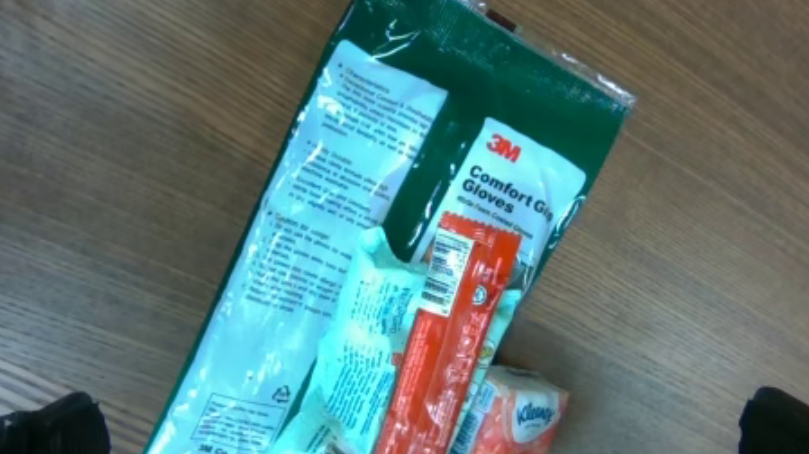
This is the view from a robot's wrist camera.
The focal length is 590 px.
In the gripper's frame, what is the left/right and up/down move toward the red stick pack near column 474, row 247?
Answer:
You'd move 15 mm to the right and 39 mm down.
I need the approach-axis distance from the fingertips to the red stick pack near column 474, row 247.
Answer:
Roughly 131 mm ahead of the tips.
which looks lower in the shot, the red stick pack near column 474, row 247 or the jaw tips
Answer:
In the shot, the jaw tips appear lower than the red stick pack near column 474, row 247.
